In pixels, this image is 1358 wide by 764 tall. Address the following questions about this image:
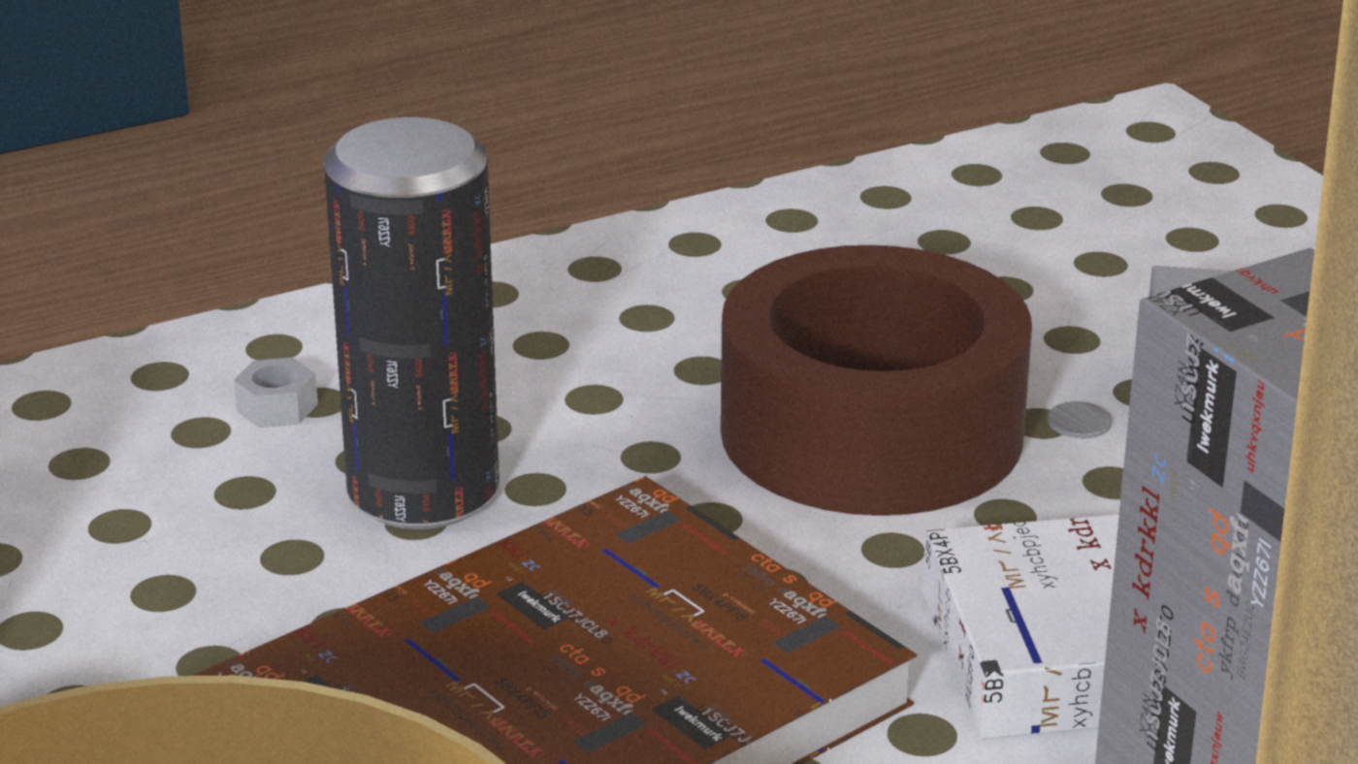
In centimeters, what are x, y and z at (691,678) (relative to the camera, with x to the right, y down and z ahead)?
(0.4, 9.0, 86.0)

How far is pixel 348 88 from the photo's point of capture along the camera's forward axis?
3.087 m

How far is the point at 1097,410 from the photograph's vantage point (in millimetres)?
1030

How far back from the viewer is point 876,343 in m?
1.044

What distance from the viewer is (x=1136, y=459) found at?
78.1 cm

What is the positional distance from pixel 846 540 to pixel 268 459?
0.209 meters

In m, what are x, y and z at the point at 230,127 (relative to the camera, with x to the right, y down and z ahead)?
(-0.477, -0.271, 3.002)

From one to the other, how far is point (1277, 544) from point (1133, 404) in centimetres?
6.3

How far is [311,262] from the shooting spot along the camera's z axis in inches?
107.91

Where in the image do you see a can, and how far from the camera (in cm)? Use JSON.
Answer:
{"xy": [413, 320], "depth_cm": 91.9}

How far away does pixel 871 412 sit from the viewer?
95.2 centimetres

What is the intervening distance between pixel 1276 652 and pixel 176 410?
2.134 ft

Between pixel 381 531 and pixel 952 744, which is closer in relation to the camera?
pixel 952 744

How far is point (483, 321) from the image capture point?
0.937 m

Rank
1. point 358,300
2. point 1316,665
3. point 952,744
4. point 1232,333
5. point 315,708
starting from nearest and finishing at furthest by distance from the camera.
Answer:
point 1316,665 → point 315,708 → point 1232,333 → point 952,744 → point 358,300

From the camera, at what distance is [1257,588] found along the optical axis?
29.41 inches

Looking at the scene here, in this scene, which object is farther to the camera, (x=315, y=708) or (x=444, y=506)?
(x=444, y=506)

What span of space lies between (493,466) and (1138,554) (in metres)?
0.263
